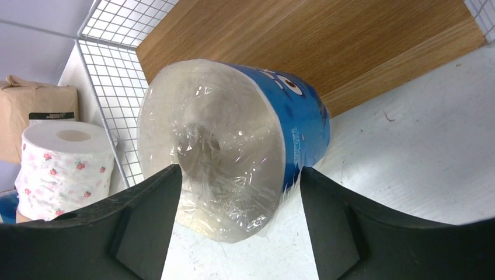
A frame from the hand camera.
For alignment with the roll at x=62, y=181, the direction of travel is left.
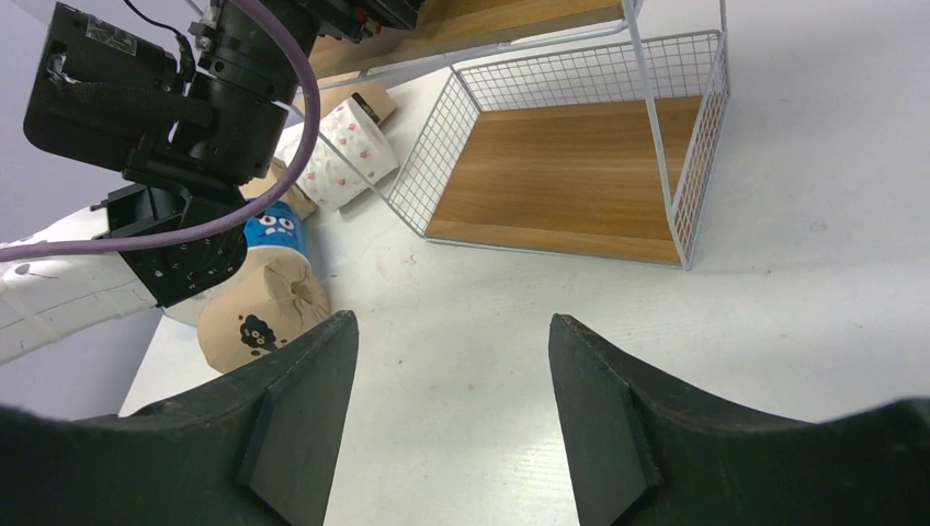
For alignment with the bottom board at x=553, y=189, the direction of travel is right.
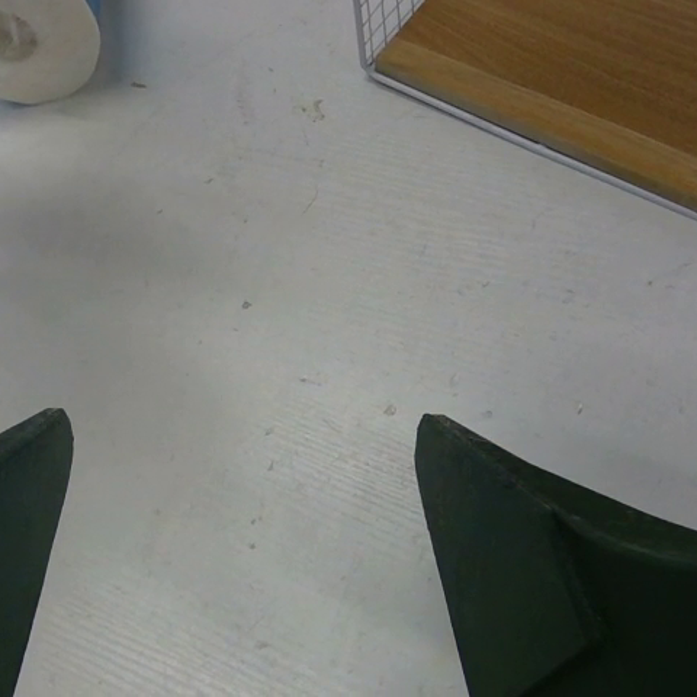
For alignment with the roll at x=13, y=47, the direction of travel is left.
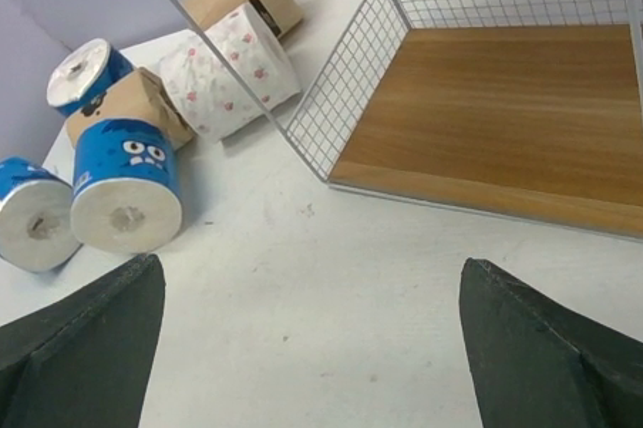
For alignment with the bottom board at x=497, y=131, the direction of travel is right.
